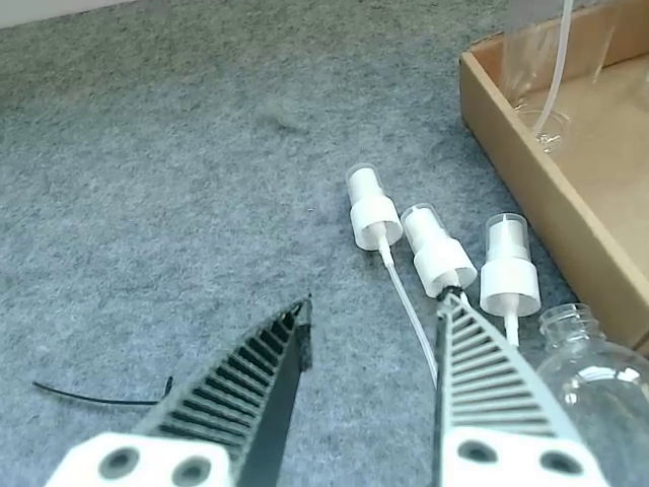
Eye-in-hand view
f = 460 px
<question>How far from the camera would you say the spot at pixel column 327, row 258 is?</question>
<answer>22.8 centimeters</answer>
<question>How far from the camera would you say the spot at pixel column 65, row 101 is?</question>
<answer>34.9 centimeters</answer>
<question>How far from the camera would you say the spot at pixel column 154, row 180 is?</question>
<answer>28.4 centimeters</answer>
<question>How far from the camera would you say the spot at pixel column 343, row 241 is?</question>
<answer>23.1 centimeters</answer>
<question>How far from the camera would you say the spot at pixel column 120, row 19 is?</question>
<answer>39.7 centimeters</answer>
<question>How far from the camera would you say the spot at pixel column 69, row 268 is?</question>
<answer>26.0 centimeters</answer>
